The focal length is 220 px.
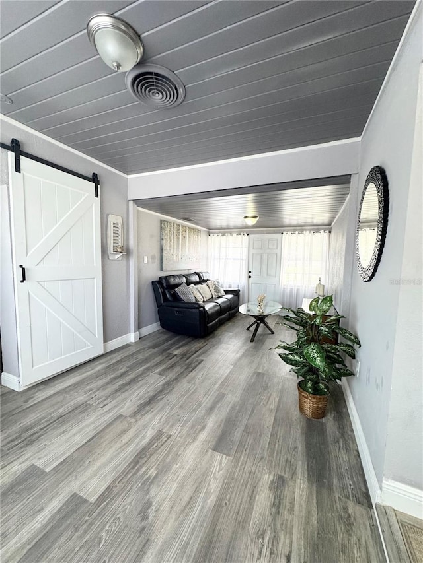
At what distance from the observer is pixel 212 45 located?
112cm

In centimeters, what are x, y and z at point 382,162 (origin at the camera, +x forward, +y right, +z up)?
(131, 103, 72)

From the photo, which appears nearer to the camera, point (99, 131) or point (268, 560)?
point (268, 560)

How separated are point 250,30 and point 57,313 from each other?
8.82 ft

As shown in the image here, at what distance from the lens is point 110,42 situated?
1.08 m

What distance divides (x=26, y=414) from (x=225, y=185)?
9.25 ft

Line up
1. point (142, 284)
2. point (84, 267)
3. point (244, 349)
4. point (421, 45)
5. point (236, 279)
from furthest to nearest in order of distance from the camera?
1. point (236, 279)
2. point (142, 284)
3. point (244, 349)
4. point (84, 267)
5. point (421, 45)

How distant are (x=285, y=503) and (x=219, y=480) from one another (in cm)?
36

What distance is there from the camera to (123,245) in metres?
3.08

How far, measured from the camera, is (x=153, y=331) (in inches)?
153

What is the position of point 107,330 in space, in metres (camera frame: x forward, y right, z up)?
(2.94, -1.41, -0.66)

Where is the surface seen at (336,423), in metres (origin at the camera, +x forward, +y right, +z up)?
(1.70, 0.98, -1.11)

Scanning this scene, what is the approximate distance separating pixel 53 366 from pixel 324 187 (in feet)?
11.7

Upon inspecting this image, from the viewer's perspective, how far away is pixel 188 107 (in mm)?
1586

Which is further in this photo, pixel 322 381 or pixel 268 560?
pixel 322 381

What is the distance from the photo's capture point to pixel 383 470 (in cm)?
105

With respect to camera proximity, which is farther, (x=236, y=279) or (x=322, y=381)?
(x=236, y=279)

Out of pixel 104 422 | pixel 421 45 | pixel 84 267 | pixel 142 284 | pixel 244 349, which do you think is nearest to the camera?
pixel 421 45

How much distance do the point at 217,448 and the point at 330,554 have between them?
72 centimetres

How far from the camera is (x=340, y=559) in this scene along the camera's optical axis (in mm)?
907

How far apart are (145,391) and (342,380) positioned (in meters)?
1.96

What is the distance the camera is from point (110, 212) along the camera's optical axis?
286cm

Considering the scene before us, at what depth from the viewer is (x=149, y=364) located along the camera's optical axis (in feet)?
8.67
